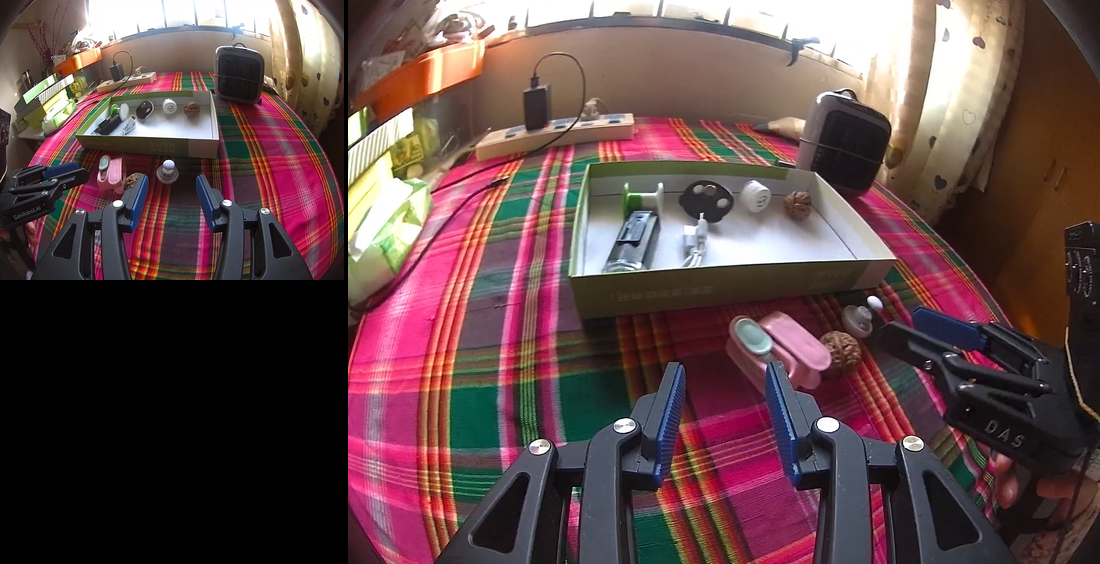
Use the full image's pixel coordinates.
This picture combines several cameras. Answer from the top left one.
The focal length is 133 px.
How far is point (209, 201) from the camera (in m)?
0.080
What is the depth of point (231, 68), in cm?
22.5
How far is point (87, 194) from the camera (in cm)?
15.1
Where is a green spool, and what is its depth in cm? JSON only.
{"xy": [119, 109], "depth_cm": 24.6}
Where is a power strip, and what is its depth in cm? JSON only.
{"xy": [128, 83], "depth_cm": 43.9}
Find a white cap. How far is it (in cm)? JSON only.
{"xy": [169, 106], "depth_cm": 24.8}
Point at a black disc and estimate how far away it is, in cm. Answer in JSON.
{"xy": [145, 109], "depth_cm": 25.2}
